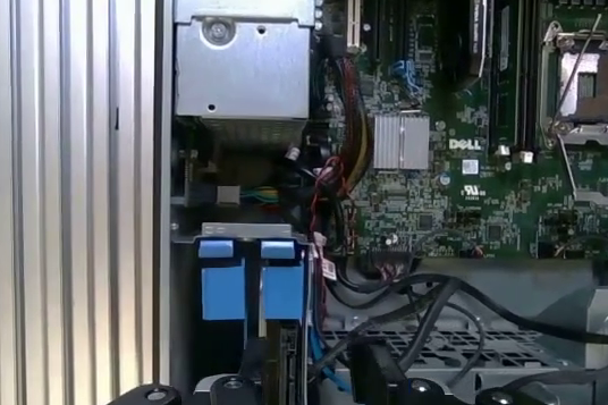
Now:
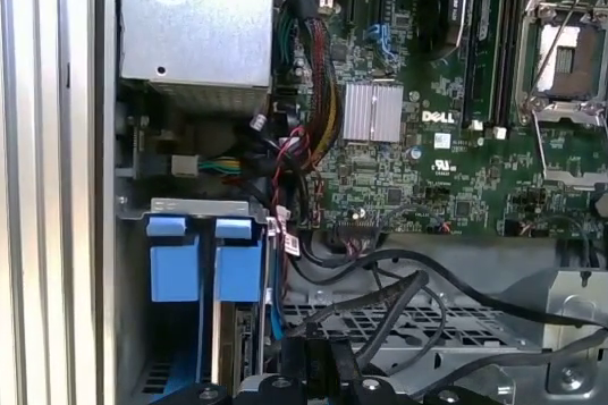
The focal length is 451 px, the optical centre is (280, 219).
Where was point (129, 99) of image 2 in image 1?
[181, 134]
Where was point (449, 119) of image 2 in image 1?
[476, 146]
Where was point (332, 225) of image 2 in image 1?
[366, 251]
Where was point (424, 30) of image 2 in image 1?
[447, 63]
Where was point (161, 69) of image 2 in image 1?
[211, 107]
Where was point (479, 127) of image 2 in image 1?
[505, 152]
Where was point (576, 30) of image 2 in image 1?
[596, 56]
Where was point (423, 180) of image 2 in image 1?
[453, 205]
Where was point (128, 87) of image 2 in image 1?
[180, 124]
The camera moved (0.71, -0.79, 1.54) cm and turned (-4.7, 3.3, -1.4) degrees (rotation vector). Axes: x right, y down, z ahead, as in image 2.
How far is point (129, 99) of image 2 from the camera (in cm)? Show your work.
Same point in image 1: (181, 134)
Lens distortion: small
With the camera's turn undone = (181, 134) rotated by (4.7, -3.3, 1.4) degrees = (154, 91)
Disparity in x = 154 - 129 = 25 px
Pixels from centre = 154 - 280 = -126 px
Depth = (focal length * move right - pixels from centre * move ahead) / disparity = (451 * 0.71 - (-126) * 1.54) / 25 = (320.21 - (-194.04)) / 25 = 514.25 / 25 = 20.6 cm
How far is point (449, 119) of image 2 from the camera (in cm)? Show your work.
Same point in image 1: (476, 146)
Lens distortion: small
With the camera's turn undone = (476, 146) rotated by (4.7, -3.3, 1.4) degrees = (451, 114)
Disparity in y = 114 - 119 = -5 px, too small to triangulate
Estimated depth ~ 35.3 cm
